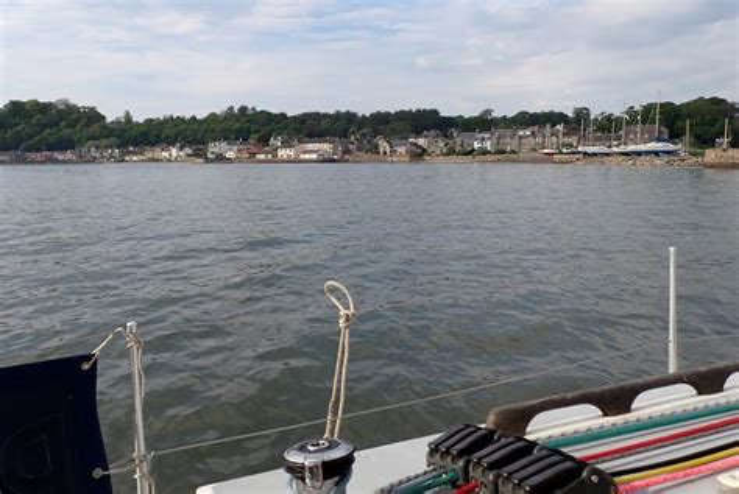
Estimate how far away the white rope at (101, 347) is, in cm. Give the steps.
Edges: (121, 326), (82, 369)
Physical span: about 18.2 cm
Span in the image = sqrt((121 - 82)^2 + (369 - 326)^2) = 58 px
Focal length: about 650 px
Distance from the camera = focal length * physical span / span in the image = 650 * 18.2 / 58 = 204.0 cm
